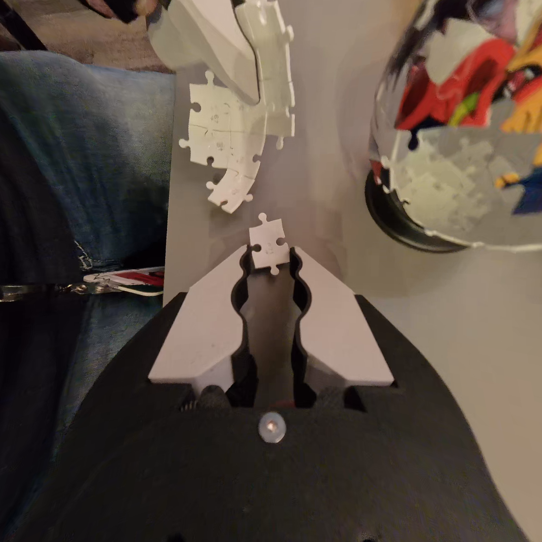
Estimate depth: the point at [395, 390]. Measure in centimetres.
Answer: 6.1
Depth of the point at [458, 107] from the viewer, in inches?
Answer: 2.9
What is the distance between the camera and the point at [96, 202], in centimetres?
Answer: 23.1
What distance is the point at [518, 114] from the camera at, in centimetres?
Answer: 6.5
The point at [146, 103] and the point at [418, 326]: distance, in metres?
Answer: 0.339
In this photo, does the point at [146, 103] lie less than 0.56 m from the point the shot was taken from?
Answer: yes
